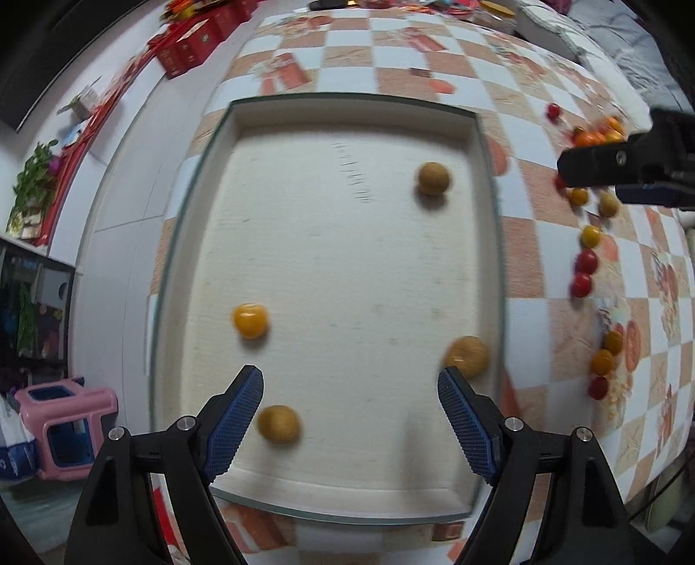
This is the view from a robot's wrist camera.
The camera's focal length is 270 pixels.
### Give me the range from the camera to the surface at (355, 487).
14.4 centimetres

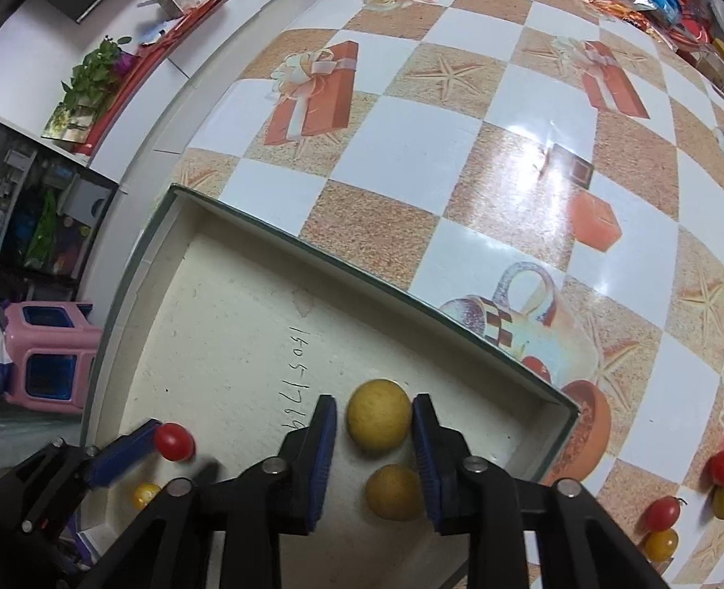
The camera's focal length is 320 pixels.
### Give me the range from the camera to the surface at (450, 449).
8.2 centimetres

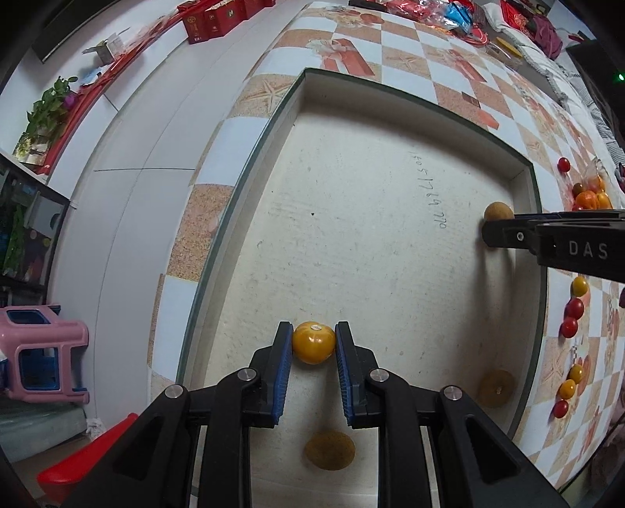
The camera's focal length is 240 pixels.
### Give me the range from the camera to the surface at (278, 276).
13.5 centimetres

